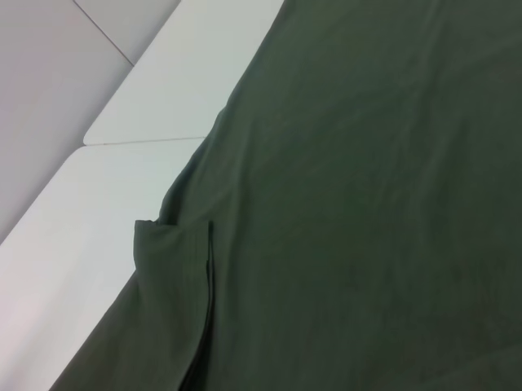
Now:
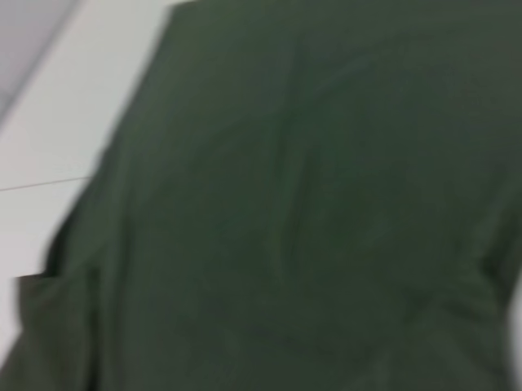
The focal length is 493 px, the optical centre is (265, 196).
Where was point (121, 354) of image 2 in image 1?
[238, 306]
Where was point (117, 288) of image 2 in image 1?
[237, 243]
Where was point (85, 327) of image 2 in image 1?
[201, 276]
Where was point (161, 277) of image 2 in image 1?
[285, 237]
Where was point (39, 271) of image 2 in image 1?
[159, 219]
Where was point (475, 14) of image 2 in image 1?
out of view
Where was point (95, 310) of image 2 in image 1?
[212, 261]
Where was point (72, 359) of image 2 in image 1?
[186, 304]
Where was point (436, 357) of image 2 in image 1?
out of view
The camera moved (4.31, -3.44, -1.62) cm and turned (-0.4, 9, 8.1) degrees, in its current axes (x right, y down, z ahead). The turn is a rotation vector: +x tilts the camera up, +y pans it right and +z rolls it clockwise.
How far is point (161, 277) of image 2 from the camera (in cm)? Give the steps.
Match in image 1: (285, 237)
Lens distortion: small
Corrected for the turn = (285, 237) rotated by (0.4, -9, -8.1) degrees = (213, 236)
Parallax in x = 213 - 161 = 52 px
Pixels from centre = 213 - 265 = -52 px
Depth = (focal length · move right - pixels from centre · move ahead) / parallax = (493 · 4.31 - (-52) · (-1.62)) / 52 = (2124.83 - 84.24) / 52 = 2040.59 / 52 = 39.2 cm
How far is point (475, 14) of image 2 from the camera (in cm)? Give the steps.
Match in image 1: out of view, so can't triangulate
Depth by eye ≈ 37.9 cm
